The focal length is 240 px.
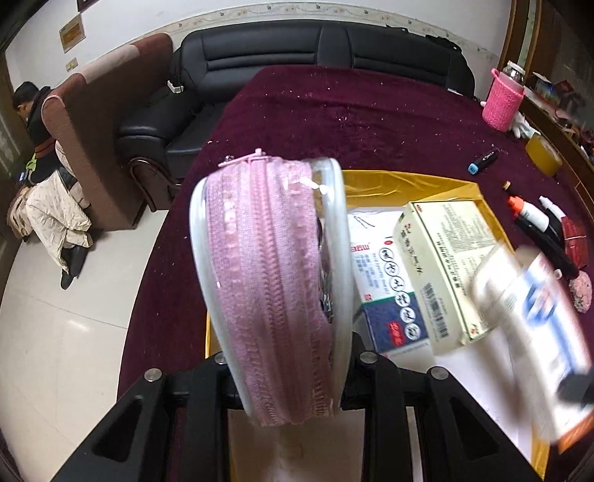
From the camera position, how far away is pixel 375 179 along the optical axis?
17.3 centimetres

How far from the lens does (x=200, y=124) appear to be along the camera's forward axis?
3.205ft

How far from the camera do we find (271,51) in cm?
95.8

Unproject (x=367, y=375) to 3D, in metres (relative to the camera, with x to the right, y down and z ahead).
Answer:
(0.024, 0.046, 0.069)

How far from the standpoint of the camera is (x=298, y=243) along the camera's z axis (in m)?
0.052

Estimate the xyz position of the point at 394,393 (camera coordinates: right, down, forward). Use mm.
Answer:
(29, 45, 55)

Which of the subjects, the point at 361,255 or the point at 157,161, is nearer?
the point at 361,255

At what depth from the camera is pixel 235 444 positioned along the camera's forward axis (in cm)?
10.0

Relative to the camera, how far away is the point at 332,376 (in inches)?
2.34

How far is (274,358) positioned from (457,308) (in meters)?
0.112

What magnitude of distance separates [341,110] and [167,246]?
299 millimetres

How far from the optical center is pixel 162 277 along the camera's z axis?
16.1cm

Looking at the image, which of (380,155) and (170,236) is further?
(380,155)

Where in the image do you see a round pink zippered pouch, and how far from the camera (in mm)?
(270,285), 50 mm

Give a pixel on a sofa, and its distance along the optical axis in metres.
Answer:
(317, 55), 0.969 metres

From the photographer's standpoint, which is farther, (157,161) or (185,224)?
(157,161)

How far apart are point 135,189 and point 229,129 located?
3.663 feet

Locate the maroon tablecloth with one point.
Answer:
(355, 119)

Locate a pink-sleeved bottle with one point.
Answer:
(502,102)

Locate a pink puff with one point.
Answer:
(581, 290)

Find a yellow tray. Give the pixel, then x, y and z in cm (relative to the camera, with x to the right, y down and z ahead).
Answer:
[408, 179], at (9.1, -5.1, 17.4)

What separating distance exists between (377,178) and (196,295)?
16.0 cm

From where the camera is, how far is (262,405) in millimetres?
59
